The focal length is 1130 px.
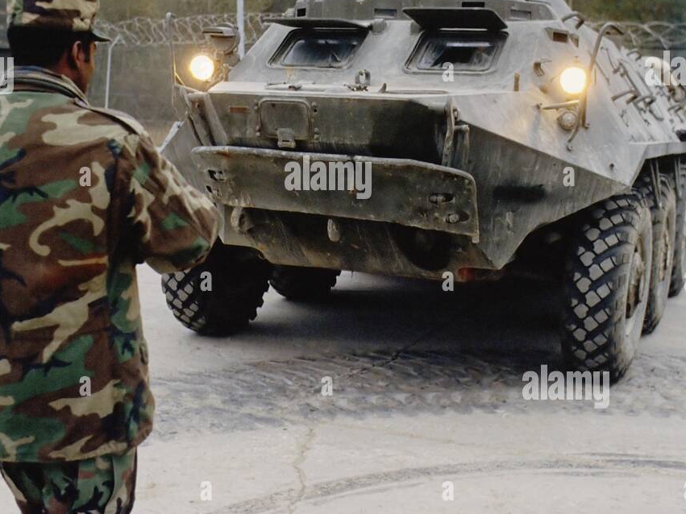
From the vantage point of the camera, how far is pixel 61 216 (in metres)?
2.50

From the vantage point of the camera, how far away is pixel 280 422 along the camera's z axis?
498 centimetres

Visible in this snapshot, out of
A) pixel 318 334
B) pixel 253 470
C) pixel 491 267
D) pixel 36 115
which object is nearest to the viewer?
pixel 36 115

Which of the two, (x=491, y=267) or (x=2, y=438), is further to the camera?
(x=491, y=267)

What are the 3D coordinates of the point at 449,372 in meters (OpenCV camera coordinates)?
(0.55, 0.60, 5.85)

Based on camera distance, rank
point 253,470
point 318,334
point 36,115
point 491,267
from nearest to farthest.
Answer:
point 36,115
point 253,470
point 491,267
point 318,334

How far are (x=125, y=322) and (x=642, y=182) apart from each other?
175 inches

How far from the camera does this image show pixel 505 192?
16.8ft

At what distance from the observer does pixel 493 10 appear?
573 centimetres

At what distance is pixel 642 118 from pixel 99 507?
4877mm

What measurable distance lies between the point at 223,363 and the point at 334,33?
194 centimetres

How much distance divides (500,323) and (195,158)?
2471 millimetres

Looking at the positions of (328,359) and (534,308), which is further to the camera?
(534,308)

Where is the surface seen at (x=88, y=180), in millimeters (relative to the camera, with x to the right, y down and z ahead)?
(-569, -172, 2506)

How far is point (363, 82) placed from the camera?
552 centimetres

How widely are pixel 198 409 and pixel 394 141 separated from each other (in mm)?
1508

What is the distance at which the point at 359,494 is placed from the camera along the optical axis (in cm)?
416

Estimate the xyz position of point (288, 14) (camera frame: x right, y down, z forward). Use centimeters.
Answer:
(-32, -143, 657)

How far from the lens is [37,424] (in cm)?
254

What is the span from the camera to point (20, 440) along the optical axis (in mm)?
2541

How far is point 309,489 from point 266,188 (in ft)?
5.46

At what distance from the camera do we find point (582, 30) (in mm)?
6685
